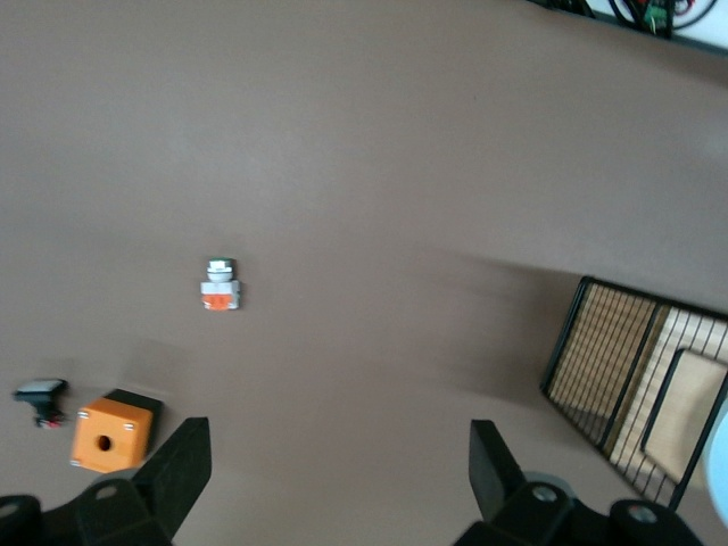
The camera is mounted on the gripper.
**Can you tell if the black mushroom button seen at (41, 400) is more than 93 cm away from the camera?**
No

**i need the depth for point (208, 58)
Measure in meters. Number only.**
0.529

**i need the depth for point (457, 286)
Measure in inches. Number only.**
21.6

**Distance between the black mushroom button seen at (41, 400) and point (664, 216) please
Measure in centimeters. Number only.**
81.5

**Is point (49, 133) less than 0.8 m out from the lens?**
Yes

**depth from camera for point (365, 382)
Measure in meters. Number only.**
0.570

